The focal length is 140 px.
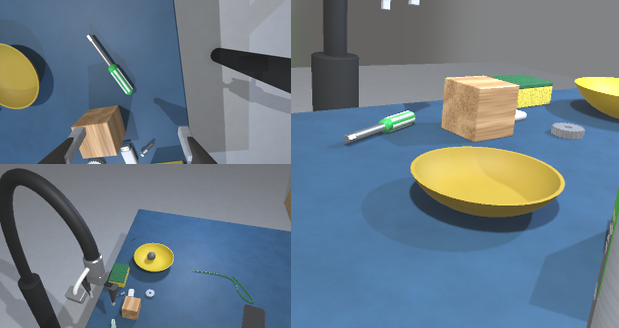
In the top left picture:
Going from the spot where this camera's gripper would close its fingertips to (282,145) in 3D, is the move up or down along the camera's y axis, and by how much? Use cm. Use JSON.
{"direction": "down", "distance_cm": 41.6}

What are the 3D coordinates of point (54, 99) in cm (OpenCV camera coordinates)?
(-17.3, 3.3, 27.4)

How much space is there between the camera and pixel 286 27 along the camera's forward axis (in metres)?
0.828

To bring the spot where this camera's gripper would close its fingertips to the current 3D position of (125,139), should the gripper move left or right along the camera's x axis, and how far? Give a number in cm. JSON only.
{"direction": "left", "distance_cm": 2.7}

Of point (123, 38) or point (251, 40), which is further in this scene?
point (251, 40)

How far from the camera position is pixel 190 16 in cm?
86.4

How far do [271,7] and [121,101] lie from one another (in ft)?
3.398

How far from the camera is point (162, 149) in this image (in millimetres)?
283

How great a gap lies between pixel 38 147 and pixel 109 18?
1.028ft

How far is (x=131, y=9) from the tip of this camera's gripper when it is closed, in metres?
0.177

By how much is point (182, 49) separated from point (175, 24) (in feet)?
2.432

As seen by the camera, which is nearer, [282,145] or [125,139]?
[125,139]

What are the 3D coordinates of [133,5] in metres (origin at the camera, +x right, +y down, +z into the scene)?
(-0.018, -0.114, 0.215)

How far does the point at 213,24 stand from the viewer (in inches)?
33.97

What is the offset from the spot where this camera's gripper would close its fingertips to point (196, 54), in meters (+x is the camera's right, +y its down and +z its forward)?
(0.337, -0.216, 0.796)

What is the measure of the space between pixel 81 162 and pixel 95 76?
202 millimetres

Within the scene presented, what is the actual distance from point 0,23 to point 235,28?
40.06 inches

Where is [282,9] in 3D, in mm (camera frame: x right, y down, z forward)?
(766, -409, 806)

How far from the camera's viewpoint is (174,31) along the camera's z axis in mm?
219

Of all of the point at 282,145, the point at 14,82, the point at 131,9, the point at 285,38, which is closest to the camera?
the point at 131,9

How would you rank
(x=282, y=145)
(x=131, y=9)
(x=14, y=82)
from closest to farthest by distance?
(x=131, y=9) < (x=14, y=82) < (x=282, y=145)

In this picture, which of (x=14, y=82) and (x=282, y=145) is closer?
(x=14, y=82)

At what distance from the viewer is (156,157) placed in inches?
11.39

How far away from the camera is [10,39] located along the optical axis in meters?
0.250

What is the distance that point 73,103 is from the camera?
0.273m

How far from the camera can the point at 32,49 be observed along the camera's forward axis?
0.251 meters

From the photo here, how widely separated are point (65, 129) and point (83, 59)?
153 millimetres
